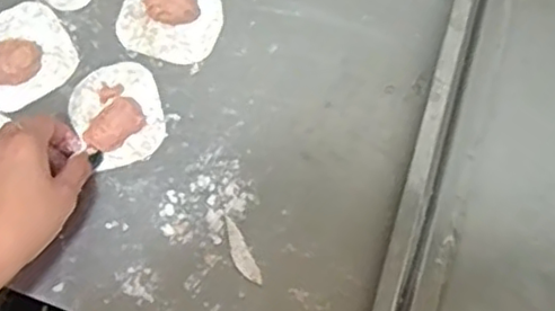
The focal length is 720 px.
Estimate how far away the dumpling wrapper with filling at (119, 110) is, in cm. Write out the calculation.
Edges: (102, 66), (130, 165)
Actual size: about 7.5 cm
Apparent size = sqrt((130 - 102)^2 + (165 - 66)^2) = 103 px
Distance from the camera = focal length * actual size / apparent size = 720 * 7.5 / 103 = 52.4 cm
